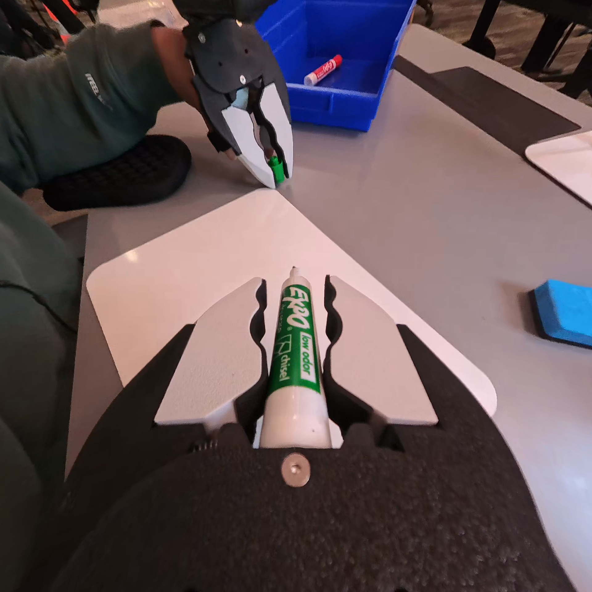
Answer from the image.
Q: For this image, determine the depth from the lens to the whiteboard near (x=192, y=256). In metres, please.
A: 0.263
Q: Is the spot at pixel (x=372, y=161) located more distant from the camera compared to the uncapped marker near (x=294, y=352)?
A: Yep
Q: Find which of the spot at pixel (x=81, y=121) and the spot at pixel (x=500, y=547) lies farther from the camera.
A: spot at pixel (x=81, y=121)
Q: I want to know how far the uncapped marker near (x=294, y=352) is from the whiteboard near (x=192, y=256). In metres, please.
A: 0.222
